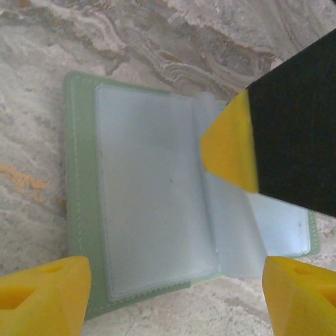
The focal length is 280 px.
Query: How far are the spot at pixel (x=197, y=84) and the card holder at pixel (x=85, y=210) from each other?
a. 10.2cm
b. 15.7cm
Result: a
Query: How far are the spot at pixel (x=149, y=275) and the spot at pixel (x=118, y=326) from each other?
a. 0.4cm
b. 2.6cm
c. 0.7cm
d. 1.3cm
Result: b
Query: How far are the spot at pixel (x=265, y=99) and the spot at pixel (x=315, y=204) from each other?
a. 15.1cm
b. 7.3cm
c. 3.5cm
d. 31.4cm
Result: c
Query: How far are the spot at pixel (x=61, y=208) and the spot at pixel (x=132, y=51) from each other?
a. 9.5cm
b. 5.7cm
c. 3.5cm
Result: a
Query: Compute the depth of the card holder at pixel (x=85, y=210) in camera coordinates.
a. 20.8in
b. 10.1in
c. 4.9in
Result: c
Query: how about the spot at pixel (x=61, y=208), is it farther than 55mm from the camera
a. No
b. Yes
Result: b
